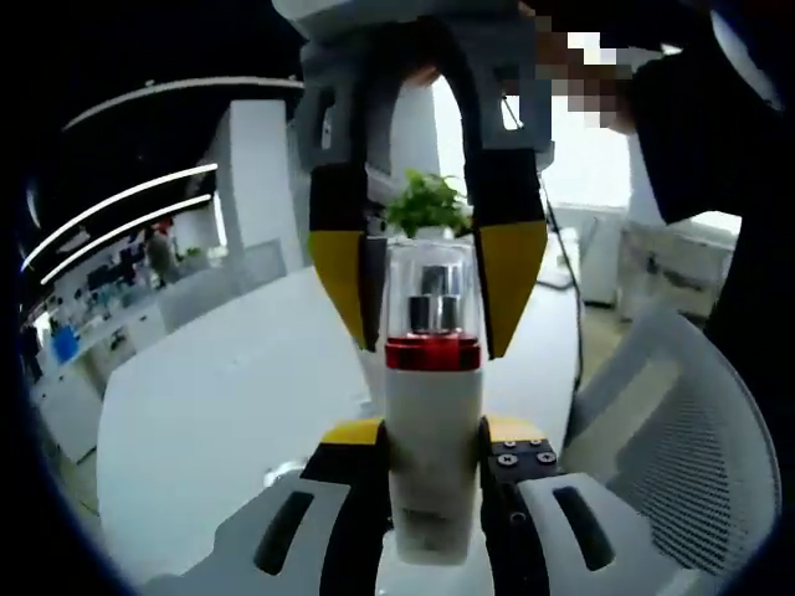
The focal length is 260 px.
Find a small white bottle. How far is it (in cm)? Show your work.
Position in the image: (431, 381)
Endpoints: (385, 402), (481, 402)
Size in pixels = 481 − 385 = 96 px
Real size ≈ 3.7 cm
Depth = focal length × real size / size in pixels = 260 × 3.7 / 96 = 10.0 cm
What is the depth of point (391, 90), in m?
0.076
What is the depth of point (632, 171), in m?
1.294
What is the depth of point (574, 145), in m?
1.559
